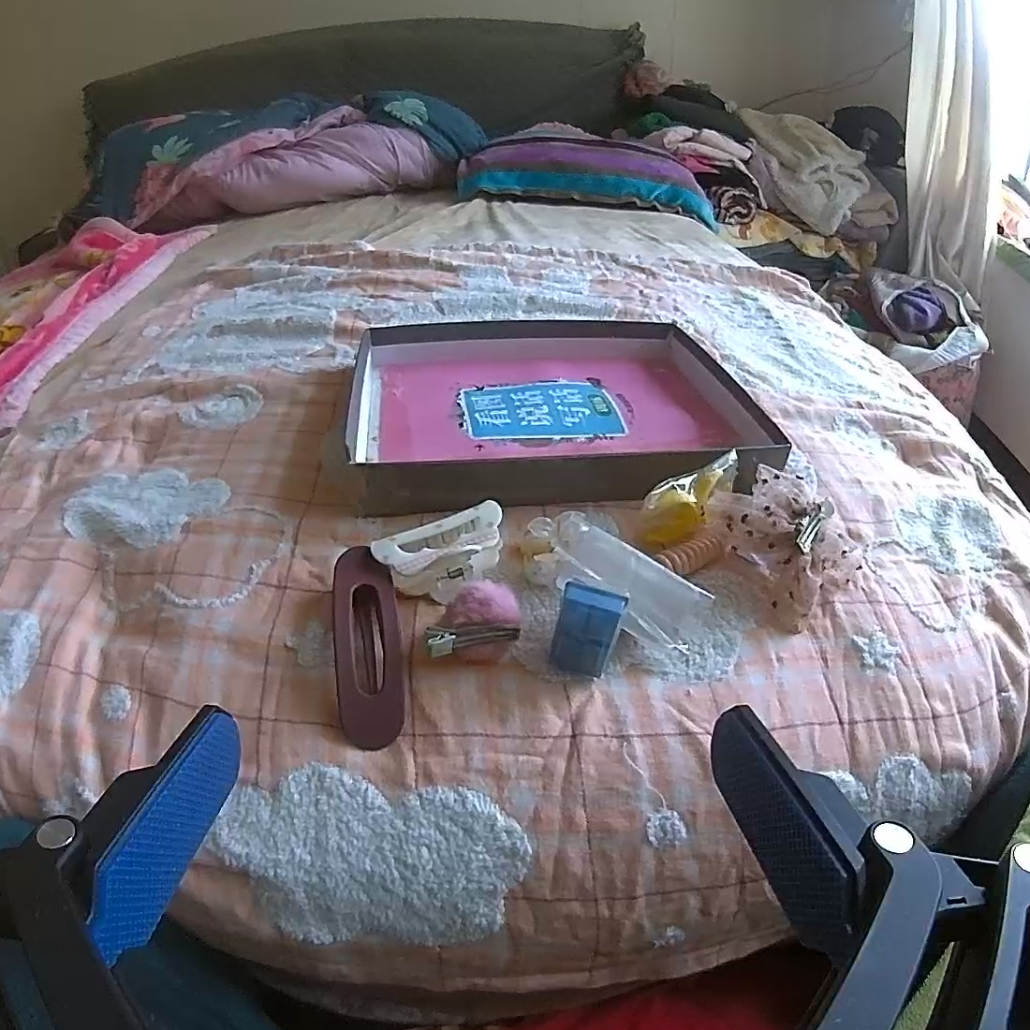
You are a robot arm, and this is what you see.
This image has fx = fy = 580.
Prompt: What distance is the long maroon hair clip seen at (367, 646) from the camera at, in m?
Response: 0.280m

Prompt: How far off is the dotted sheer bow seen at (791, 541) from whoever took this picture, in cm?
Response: 30.1cm

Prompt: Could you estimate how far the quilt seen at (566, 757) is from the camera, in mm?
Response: 253mm

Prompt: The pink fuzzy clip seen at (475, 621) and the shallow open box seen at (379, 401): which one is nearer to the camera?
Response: the pink fuzzy clip

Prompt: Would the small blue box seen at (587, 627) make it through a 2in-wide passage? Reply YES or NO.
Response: YES

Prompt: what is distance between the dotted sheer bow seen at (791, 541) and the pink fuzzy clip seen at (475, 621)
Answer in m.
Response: 0.192m

